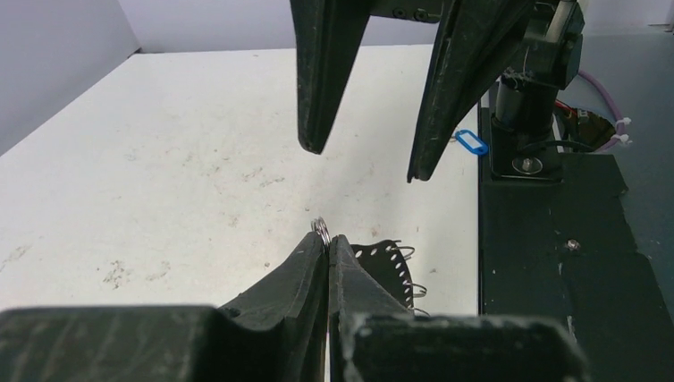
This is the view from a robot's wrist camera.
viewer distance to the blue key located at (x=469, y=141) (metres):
0.46
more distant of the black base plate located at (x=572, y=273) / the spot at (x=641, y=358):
black base plate located at (x=572, y=273)
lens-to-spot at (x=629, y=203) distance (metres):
0.36
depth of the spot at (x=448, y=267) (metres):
0.34
